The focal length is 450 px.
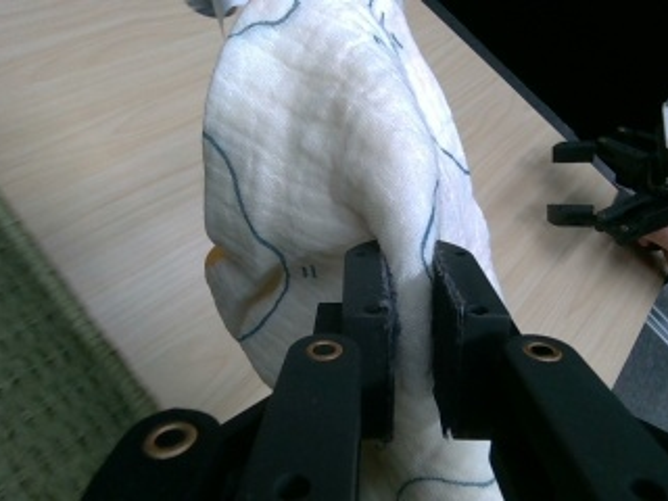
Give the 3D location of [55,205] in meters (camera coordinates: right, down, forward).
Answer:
(-0.181, -0.029, 0.306)

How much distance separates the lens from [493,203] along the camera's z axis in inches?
17.06

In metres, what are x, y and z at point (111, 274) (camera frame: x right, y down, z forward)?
(-0.141, 0.015, 0.297)

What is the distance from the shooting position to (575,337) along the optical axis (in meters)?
0.387

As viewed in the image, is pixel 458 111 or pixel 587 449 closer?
pixel 587 449

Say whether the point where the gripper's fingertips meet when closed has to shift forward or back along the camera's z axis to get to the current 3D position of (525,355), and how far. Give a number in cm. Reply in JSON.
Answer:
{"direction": "back", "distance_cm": 4.2}

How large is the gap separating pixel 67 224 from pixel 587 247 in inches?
17.91

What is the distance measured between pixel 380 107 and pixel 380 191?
0.019m

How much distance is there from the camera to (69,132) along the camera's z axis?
0.333m

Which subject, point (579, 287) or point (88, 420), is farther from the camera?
point (579, 287)

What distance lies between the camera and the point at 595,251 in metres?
0.446

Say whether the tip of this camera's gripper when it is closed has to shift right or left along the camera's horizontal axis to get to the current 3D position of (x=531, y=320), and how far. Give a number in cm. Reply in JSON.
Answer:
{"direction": "right", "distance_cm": 15.3}

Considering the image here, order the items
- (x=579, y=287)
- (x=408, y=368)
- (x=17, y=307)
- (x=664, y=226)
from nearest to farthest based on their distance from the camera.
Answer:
(x=408, y=368), (x=17, y=307), (x=664, y=226), (x=579, y=287)

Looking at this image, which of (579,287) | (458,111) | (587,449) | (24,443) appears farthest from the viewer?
(458,111)

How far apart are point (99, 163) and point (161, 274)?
0.096 meters

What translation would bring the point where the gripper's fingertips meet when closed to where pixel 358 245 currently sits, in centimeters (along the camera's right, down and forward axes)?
(-1.2, -0.8, 0.1)

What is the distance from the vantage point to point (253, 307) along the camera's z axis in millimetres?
155

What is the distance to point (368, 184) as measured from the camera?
99 mm

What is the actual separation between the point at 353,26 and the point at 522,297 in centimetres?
33.9

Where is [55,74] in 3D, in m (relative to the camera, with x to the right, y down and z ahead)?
(-0.209, -0.133, 0.351)

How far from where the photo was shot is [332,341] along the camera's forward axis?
0.244 feet

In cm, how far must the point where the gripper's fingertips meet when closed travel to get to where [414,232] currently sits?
2.0

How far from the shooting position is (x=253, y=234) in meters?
0.130

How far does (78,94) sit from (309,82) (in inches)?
12.20

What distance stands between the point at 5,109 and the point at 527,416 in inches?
15.21

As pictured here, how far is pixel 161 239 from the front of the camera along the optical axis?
317 millimetres

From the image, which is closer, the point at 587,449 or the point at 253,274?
the point at 587,449
